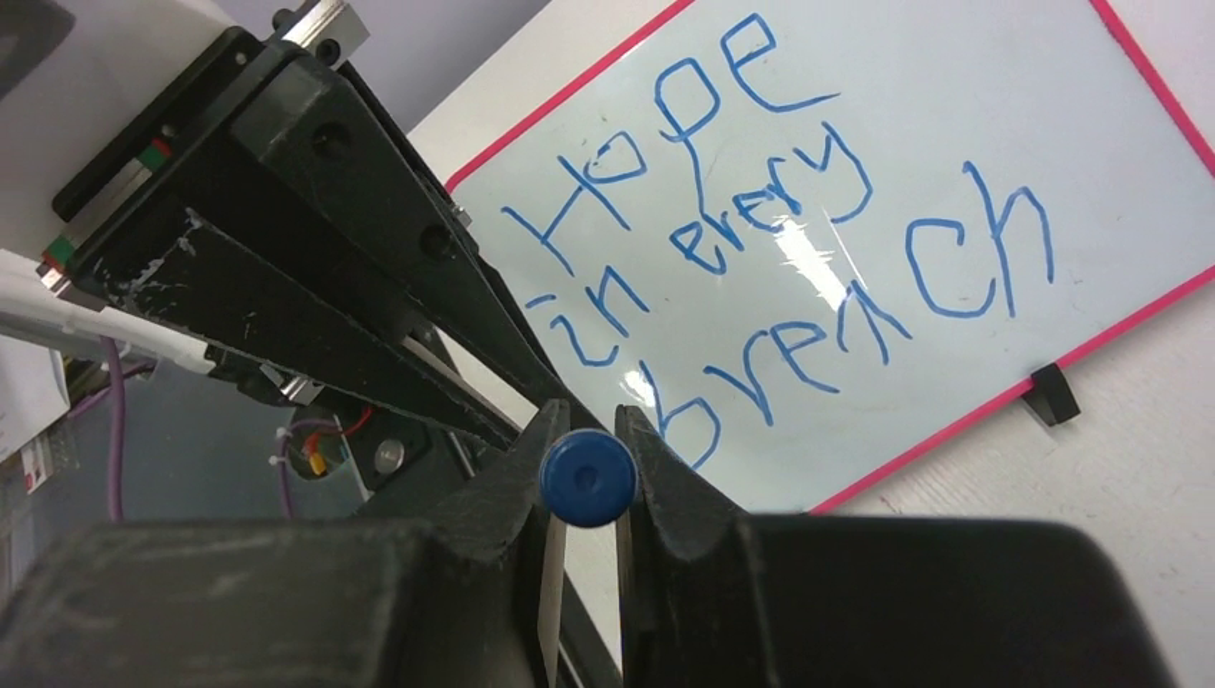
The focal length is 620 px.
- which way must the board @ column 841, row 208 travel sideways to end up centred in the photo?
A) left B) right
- A
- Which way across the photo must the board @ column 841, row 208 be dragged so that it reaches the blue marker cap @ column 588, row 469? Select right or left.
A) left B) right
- A
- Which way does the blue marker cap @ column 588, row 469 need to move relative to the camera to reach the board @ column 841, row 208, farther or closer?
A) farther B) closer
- A
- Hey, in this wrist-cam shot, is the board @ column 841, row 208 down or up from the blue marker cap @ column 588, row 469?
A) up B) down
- A
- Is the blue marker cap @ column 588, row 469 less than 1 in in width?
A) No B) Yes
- B
